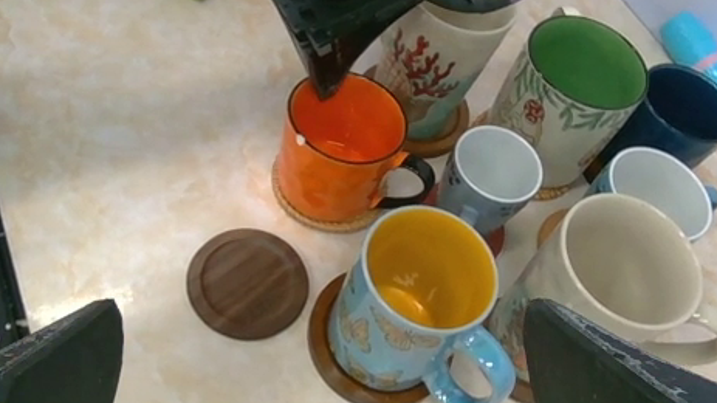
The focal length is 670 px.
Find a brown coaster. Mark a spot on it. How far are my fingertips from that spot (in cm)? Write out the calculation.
Where the fingertips would meet: at (323, 312), depth ≈ 14.9 cm
Brown coaster: at (247, 276), depth ≈ 50.0 cm
Ahead = object depth - fingertip depth = 50.0 - 14.9 = 35.1 cm
Right of the fingertips ≈ -6.6 cm
Down from the fingertips ≈ 2.2 cm
Distance = √(ahead² + right² + down²) = √(35.1² + (-6.6)² + 2.2²) = 35.8 cm
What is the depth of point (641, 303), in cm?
43.3
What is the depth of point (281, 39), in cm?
64.2
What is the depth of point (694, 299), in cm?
39.6
